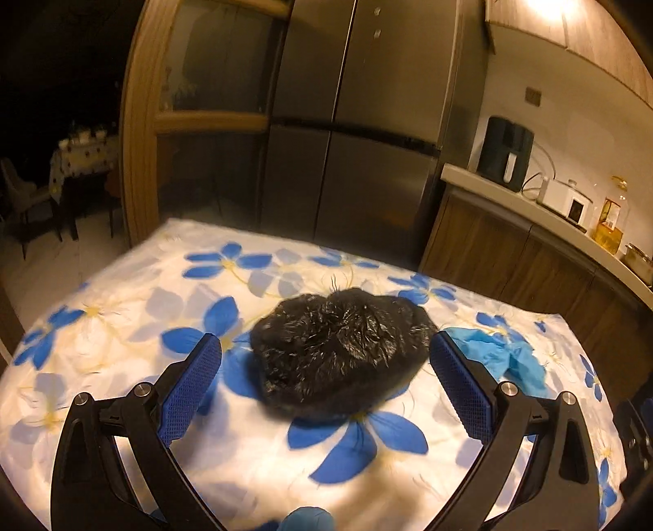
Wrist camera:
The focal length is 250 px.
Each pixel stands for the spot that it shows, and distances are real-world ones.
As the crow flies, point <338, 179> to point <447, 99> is 44.3 cm.
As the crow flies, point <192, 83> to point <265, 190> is 57.6 cm.
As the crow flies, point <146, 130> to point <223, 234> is 65.9 cm.
